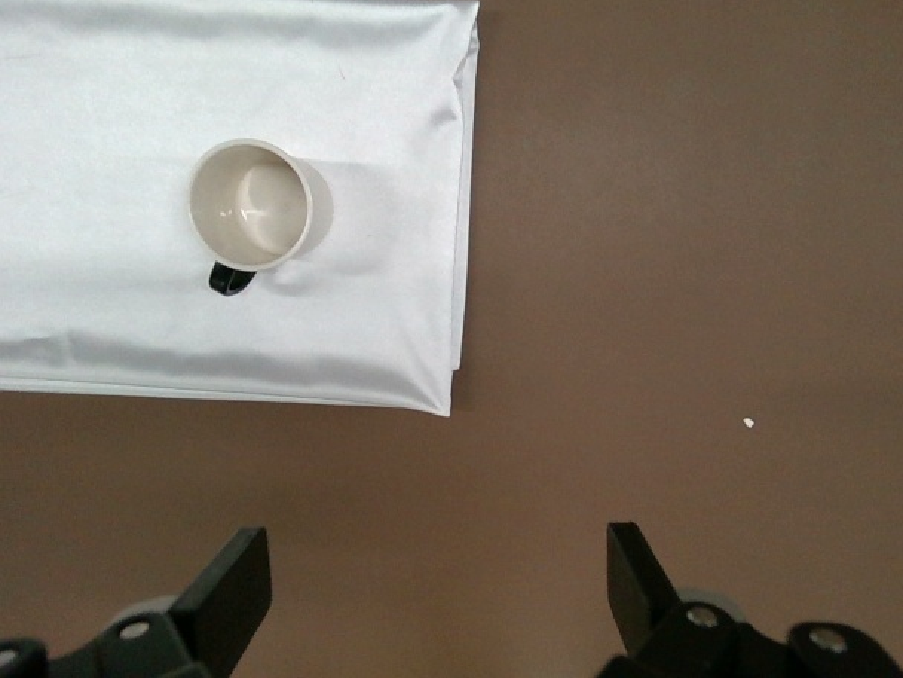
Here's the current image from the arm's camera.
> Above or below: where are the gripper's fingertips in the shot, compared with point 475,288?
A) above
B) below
B) below
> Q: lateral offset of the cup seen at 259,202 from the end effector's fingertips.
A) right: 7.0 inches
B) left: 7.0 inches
B) left: 7.0 inches
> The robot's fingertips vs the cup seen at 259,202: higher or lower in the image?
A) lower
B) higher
A) lower
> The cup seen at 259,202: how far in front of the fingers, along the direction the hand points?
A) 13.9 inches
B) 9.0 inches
A) 13.9 inches
